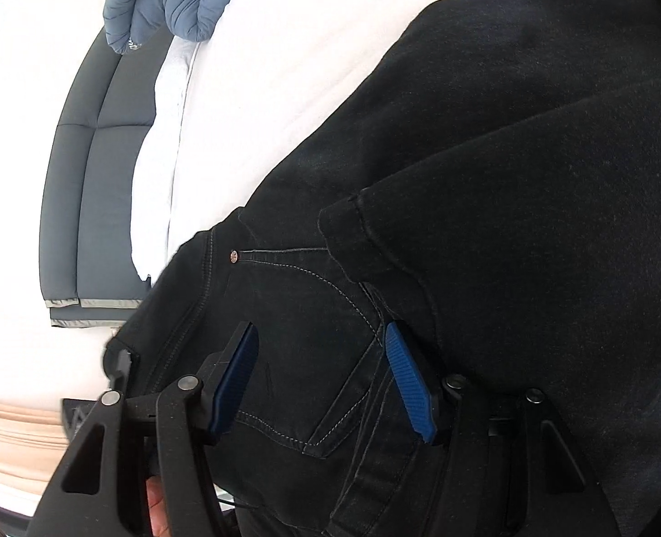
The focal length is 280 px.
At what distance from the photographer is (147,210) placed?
31.99 inches

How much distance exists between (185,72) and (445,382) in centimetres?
121.4

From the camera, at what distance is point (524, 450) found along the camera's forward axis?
0.047 m

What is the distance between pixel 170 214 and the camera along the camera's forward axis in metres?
0.761

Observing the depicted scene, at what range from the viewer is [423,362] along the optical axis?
0.088 metres

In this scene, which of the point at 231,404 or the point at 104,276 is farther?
the point at 104,276

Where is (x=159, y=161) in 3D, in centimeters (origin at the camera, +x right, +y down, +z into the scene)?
(-61.2, -37.9, 81.7)

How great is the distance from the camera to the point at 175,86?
2.660ft

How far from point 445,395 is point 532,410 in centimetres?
2.8

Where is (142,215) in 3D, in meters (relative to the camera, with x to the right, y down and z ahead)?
(-0.666, -0.184, 0.826)

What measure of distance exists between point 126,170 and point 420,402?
4.866ft

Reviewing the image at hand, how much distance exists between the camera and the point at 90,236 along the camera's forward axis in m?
0.960

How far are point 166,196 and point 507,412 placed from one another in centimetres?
96.5

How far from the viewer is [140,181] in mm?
851

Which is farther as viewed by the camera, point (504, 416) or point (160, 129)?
point (160, 129)

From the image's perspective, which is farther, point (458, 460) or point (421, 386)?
point (421, 386)

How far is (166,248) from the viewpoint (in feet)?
2.489

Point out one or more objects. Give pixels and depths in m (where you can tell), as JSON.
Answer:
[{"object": "white bed", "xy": [263, 77]}, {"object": "black pants", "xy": [490, 154]}, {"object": "dark grey headboard", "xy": [95, 181], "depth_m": 0.952}]
